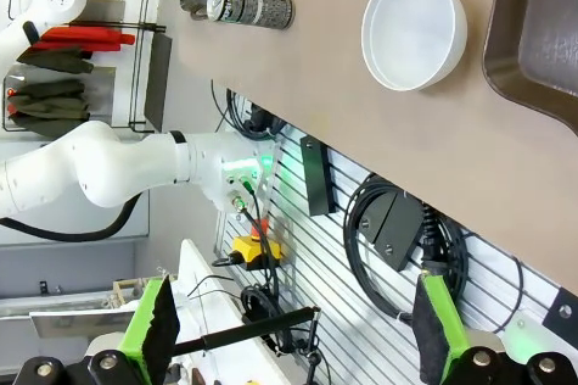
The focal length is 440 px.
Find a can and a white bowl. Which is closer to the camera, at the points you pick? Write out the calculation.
Can: at (230, 4), depth ≈ 56.2 cm
White bowl: at (415, 23), depth ≈ 42.0 cm
Compare the depths: 42.0 < 56.2
Answer: white bowl
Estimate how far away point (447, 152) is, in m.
0.40
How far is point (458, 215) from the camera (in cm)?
39.0
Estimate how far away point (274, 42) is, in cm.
65.6
